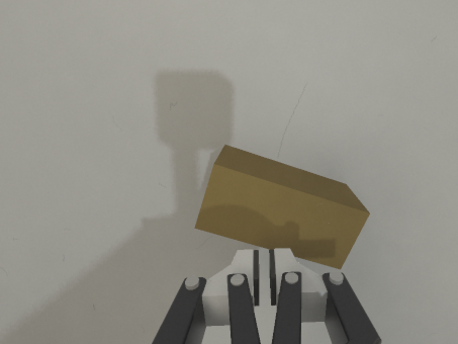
### fingers to the block how far
About 3.2 cm

### Does the robot need to move its hand up or down, as its camera sees things, to point at the spot at (x=394, y=264)?
Down

### What's the hand-relative offset to the spot at (x=365, y=69)?
Right 6.1 cm, up 7.5 cm, forward 7.1 cm

### Which direction, left or right, aligns the end effector with the spot at (x=394, y=264)?
Right

### How much approach distance remains between the fingertips and the spot at (x=394, y=264)?
About 6.4 cm

